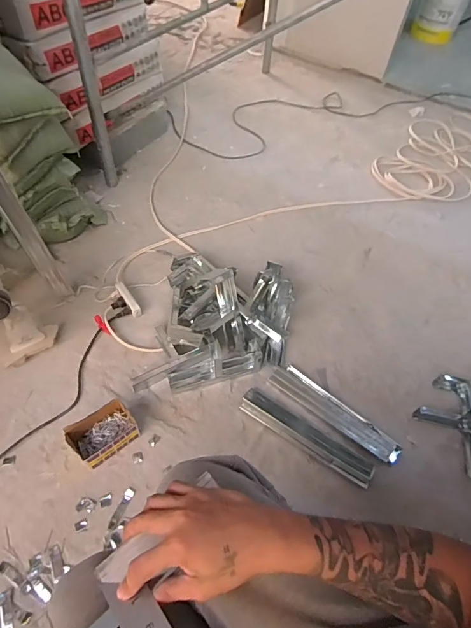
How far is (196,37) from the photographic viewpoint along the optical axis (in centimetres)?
225.2

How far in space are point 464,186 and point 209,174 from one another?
3.286 ft

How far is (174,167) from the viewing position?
1.496 m

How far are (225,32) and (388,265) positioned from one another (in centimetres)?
186.9

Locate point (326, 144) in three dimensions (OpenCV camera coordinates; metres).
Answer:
(0.389, -0.728, 1.685)

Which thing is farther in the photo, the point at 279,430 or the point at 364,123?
the point at 364,123

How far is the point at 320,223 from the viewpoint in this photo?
4.380 ft

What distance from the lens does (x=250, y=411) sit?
0.953 m

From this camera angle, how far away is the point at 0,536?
783 millimetres

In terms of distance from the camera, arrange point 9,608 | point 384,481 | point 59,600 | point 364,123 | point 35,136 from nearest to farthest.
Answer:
point 59,600 < point 9,608 < point 384,481 < point 35,136 < point 364,123

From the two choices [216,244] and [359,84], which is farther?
[359,84]

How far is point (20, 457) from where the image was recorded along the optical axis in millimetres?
868

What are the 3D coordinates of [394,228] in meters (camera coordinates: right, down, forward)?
(0.563, -0.301, 1.391)

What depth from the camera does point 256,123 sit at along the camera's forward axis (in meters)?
1.737

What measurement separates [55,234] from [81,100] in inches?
18.09

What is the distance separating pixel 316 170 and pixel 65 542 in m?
1.460

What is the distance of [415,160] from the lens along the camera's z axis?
162.5 cm

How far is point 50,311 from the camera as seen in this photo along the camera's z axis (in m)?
1.067

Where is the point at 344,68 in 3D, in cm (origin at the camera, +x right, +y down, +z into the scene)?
(56.2, -126.4, 202.1)

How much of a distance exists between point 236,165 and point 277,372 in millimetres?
908

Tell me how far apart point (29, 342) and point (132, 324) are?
255mm

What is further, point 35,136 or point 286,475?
point 35,136

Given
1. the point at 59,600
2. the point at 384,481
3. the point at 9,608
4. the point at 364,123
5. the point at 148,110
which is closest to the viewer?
the point at 59,600
